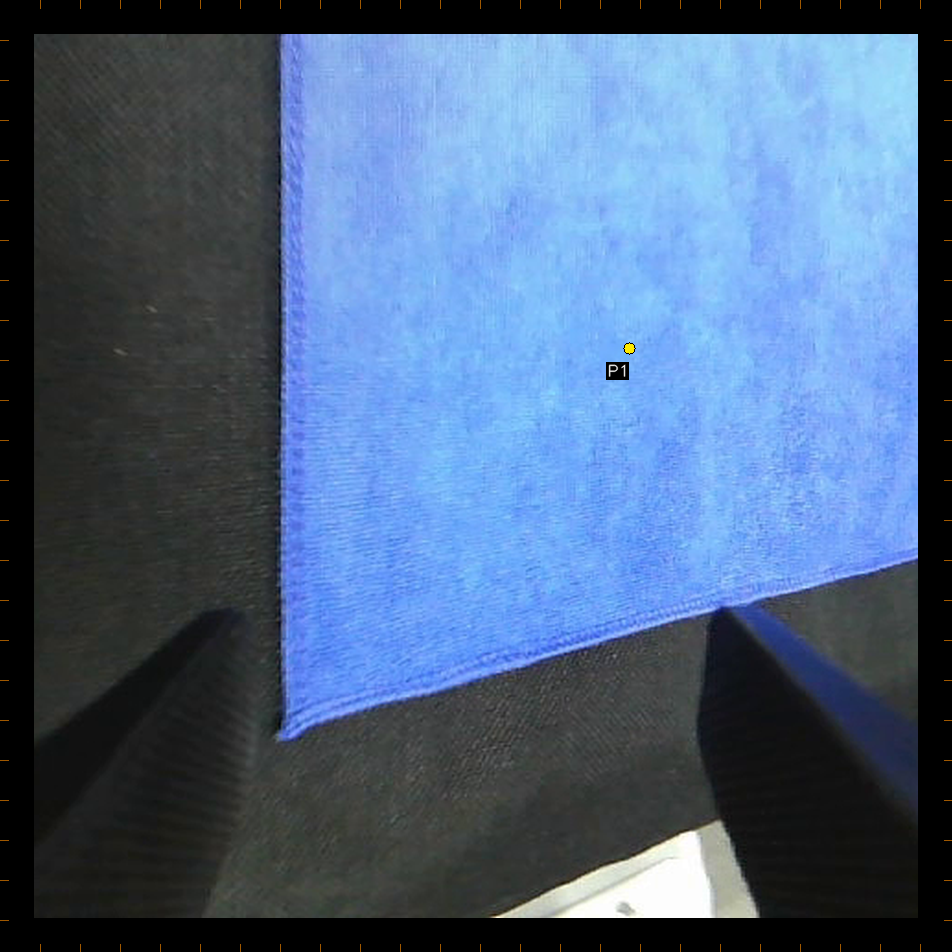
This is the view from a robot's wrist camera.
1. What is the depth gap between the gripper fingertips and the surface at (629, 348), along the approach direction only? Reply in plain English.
The approach depth from the fingertips to the surface at (629, 348) is about 16.6 cm.
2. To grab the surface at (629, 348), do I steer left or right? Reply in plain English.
To grasp the surface at (629, 348), the jaws have to slide right.
